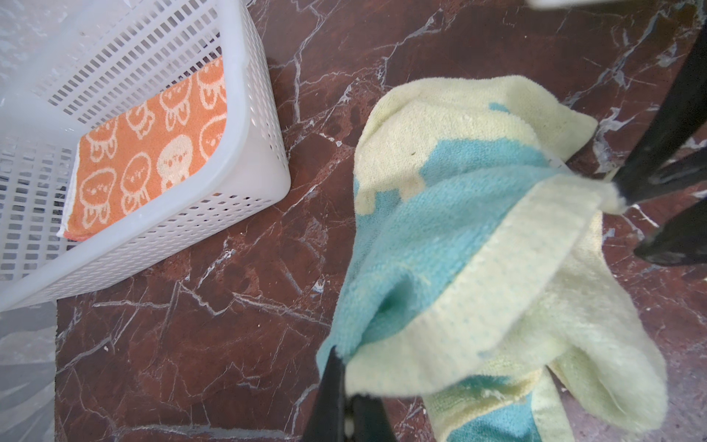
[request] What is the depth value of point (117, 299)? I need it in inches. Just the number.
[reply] 11.7
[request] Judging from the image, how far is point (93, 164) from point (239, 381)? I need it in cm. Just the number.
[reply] 29.7
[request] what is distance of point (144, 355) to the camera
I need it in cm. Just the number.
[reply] 26.1
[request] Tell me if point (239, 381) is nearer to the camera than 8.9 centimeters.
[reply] nope
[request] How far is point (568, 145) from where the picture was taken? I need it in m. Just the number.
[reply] 0.158
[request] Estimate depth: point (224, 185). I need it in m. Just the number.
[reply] 0.155
